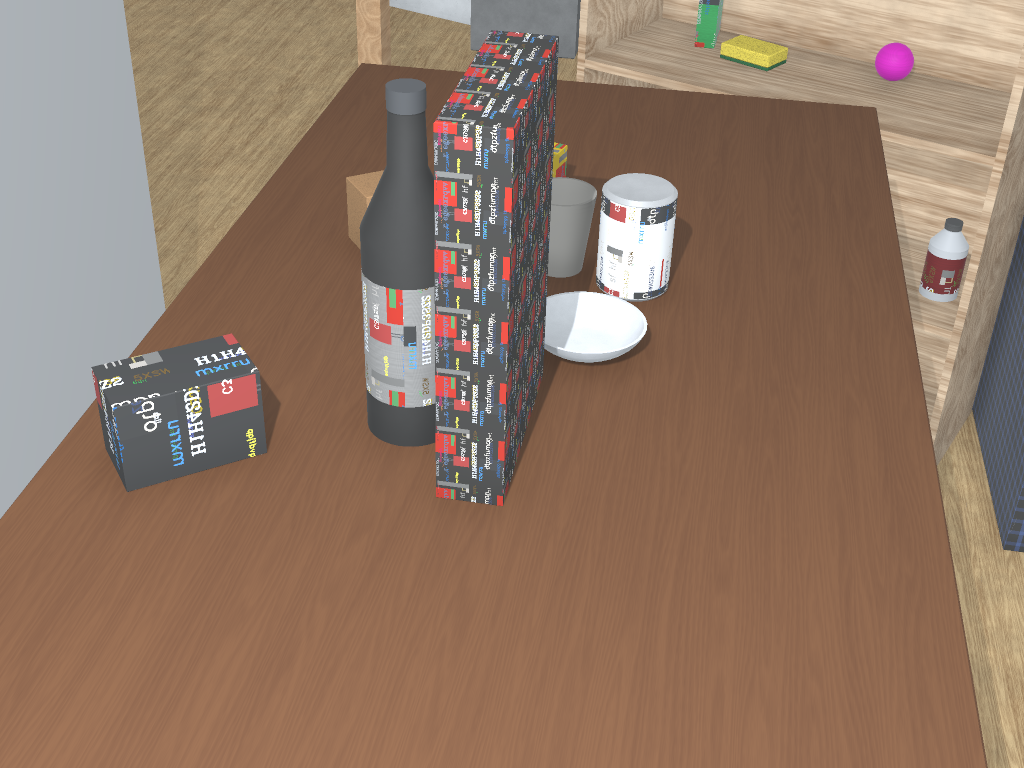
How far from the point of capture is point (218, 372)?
103.4 cm

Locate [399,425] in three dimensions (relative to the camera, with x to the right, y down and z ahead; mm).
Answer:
(-93, 34, 1084)

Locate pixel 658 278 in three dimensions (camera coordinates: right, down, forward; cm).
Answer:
(14.6, -10.5, 130.1)

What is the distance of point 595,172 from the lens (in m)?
1.573

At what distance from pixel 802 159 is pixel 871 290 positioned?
1.092 ft

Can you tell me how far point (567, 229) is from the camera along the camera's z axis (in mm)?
1312

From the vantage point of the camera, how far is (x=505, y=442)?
1001mm

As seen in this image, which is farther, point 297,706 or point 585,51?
point 585,51

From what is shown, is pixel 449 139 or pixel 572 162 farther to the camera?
pixel 572 162

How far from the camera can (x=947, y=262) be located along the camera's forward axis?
7.471ft

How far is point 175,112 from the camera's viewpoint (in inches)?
151.12

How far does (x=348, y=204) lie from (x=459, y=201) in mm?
516

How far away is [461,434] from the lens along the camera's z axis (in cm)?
100.0

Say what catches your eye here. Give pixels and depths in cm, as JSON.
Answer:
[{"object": "box", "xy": [180, 410], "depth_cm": 101.9}, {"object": "bottle", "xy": [401, 278], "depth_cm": 100.7}]

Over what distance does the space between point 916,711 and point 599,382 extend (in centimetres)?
43.2

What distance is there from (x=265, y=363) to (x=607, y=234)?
355 mm

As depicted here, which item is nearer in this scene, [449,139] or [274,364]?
[449,139]

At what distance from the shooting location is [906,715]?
0.860 metres
